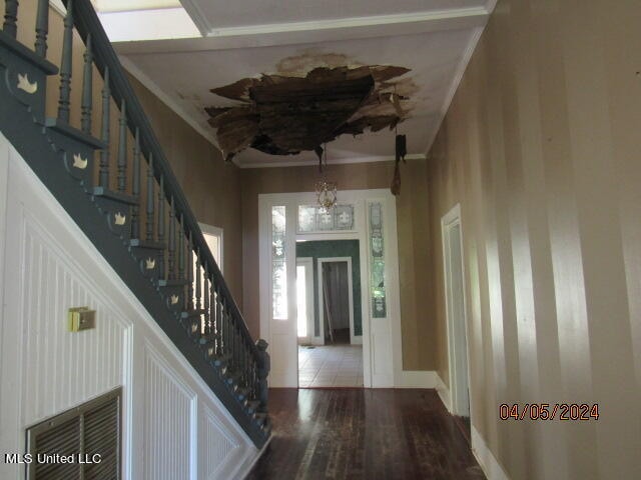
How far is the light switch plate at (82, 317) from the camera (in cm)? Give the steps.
Edge pixels: (67, 318), (96, 318)
Real span ~ 11.2 cm
Span in pixels = 96 - 67 = 29 px
Focal length ~ 400 px
Depth = focal length * real span / span in pixels = 400 * 11.2 / 29 = 154.5 cm
